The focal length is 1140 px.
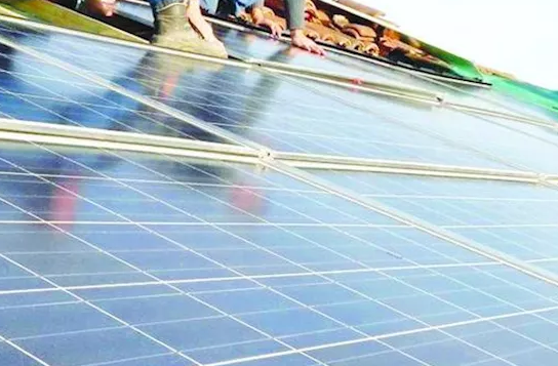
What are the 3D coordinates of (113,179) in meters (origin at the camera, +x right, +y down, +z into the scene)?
(-0.48, -0.01, 3.29)

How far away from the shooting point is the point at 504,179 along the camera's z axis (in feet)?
19.6

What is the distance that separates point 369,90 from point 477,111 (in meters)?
1.72

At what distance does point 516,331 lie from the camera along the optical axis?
3.15 metres

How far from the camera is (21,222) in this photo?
103 inches

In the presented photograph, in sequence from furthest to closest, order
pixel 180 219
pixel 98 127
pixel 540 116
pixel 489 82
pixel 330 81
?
pixel 489 82, pixel 540 116, pixel 330 81, pixel 98 127, pixel 180 219

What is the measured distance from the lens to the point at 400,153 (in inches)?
224

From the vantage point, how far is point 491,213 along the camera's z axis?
16.3 ft

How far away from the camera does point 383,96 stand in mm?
8090

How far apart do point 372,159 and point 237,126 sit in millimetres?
699

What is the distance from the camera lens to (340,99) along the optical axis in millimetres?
6923

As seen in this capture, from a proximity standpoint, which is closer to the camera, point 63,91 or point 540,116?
point 63,91

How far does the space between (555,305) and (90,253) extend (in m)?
1.64

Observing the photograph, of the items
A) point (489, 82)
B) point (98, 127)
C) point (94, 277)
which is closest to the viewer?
point (94, 277)

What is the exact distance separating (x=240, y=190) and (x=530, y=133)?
5854mm

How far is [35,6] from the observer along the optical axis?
24.0ft

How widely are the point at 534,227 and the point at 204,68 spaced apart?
2289mm

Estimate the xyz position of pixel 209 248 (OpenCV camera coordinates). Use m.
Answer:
(-0.18, 0.17, 2.98)

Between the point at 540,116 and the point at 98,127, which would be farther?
the point at 540,116

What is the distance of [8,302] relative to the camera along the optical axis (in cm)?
212

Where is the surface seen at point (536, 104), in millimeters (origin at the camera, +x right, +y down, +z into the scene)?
(3105, -963, 14169)

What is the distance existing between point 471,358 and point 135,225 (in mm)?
897

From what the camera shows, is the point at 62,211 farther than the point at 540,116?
No
